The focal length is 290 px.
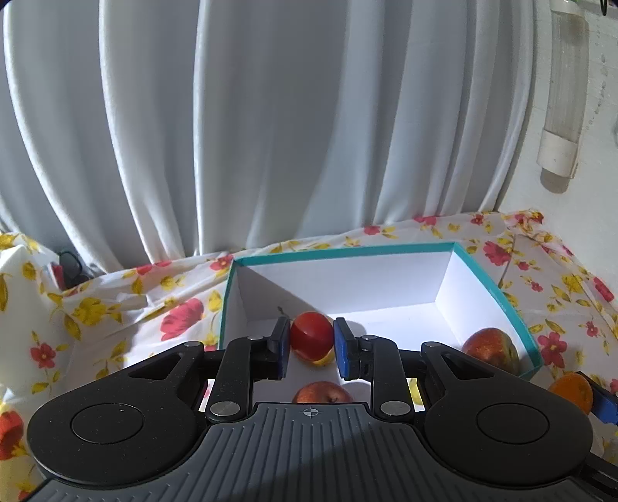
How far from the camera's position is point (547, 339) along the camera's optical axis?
12.70 inches

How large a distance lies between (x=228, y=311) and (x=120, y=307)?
217 millimetres

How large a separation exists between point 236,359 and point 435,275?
0.351m

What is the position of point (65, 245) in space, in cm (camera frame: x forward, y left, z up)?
(39.9, 45.7, 1.9)

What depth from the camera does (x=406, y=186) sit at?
21.28 inches

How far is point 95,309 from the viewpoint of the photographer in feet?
1.092

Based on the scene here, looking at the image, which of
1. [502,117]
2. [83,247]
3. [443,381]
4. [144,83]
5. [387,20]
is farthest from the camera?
[502,117]

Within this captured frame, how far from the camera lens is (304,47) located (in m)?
0.347

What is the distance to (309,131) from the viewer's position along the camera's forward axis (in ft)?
1.422

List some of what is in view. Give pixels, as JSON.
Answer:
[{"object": "teal box", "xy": [499, 287]}, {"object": "small red tomato", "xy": [311, 334]}]

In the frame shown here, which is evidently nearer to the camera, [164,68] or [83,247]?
[164,68]

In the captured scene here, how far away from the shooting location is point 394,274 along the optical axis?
36.3 centimetres

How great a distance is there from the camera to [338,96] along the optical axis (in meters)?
0.414

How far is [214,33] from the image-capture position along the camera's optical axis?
0.272 metres

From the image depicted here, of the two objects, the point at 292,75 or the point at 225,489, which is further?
the point at 292,75

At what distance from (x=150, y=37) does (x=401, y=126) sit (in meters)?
0.431

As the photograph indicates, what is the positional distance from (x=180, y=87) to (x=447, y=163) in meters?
0.504

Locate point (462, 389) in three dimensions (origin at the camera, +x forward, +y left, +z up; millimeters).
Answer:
(63, -41, -36)
